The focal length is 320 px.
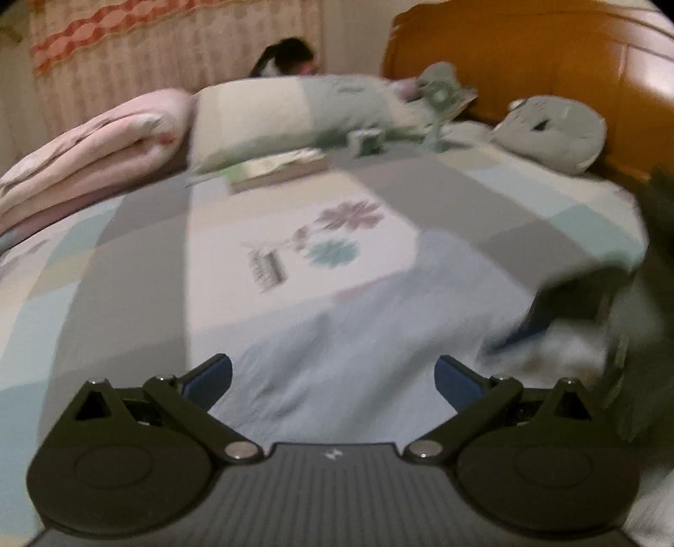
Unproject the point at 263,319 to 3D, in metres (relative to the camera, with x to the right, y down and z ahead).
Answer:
(-0.078, 0.042, 0.349)

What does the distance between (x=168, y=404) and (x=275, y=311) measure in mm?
284

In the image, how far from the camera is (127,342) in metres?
0.330

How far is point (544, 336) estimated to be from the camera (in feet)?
0.620

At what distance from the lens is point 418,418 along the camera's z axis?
8.68 inches

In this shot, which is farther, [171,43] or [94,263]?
[171,43]

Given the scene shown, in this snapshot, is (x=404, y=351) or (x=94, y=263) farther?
(x=94, y=263)

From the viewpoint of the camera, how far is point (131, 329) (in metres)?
0.349

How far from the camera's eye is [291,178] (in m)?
0.690

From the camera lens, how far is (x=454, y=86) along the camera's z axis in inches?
26.67

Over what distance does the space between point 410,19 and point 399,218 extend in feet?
5.289

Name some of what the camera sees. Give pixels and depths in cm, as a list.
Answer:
- bed (126, 261): 48.4 cm
- pale blue garment (370, 337): 28.2 cm
- headboard (526, 59): 75.1 cm

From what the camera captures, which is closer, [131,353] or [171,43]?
[131,353]

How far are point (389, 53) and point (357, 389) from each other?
6.493ft

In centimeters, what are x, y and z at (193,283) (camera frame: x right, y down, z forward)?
(-19.7, 0.2, 41.3)

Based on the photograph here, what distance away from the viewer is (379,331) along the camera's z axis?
285 millimetres

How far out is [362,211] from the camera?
0.537 m

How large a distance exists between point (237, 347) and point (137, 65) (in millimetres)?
2574
